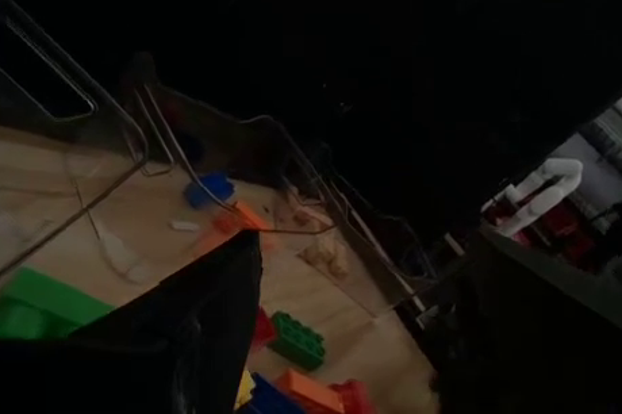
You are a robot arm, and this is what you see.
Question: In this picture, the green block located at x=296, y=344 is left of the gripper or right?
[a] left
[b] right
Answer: [a] left

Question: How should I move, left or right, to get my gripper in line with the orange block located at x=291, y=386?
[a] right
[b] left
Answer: [b] left

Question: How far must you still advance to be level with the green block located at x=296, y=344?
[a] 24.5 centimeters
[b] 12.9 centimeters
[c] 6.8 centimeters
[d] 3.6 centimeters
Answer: [a] 24.5 centimeters

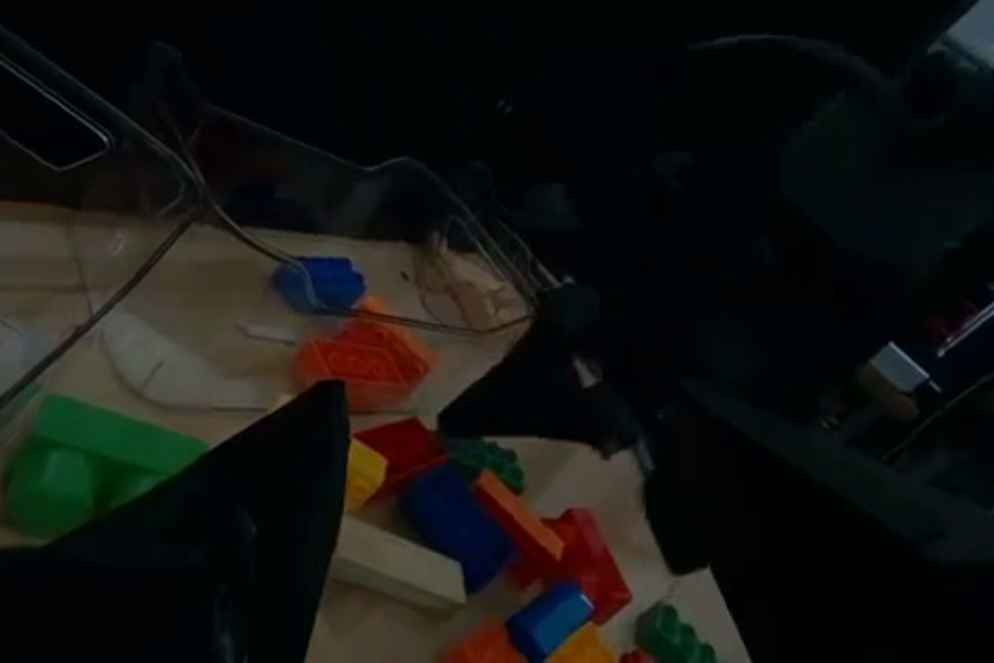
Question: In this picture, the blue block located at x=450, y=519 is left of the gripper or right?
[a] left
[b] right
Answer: [a] left

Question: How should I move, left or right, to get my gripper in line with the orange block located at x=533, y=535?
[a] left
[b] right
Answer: [b] right

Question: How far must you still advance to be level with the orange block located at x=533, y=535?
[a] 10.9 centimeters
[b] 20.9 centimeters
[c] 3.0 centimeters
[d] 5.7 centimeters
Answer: [b] 20.9 centimeters

